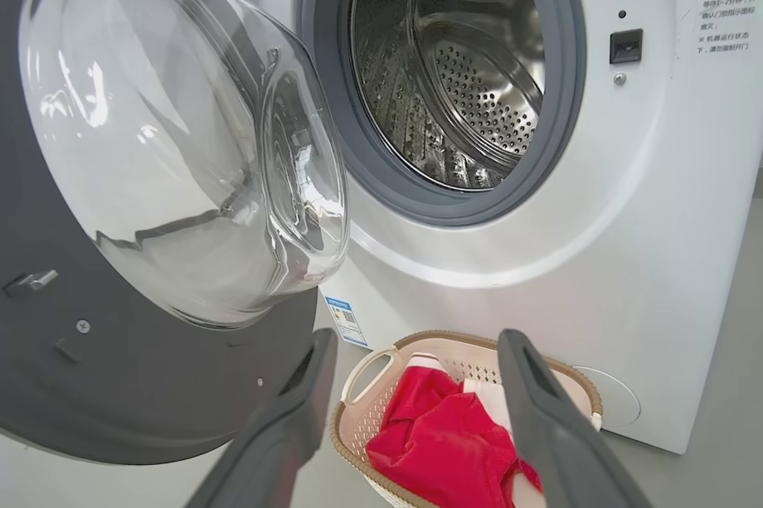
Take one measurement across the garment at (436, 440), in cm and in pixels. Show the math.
Physical size ≈ 19.2 cm
Endpoints: (390, 401), (514, 506)
Apparent size = √((514 − 390)² + (506 − 401)²) = 162 px
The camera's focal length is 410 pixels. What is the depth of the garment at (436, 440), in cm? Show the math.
Distance from the camera = focal length × physical size ÷ apparent size = 410 × 19.2 ÷ 162 = 48.6 cm
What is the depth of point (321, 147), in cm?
37.8
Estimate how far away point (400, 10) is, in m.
0.640
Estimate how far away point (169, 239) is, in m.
0.259
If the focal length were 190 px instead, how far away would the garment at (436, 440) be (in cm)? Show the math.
Distance from the camera = focal length × physical size ÷ apparent size = 190 × 19.2 ÷ 162 = 22.5 cm
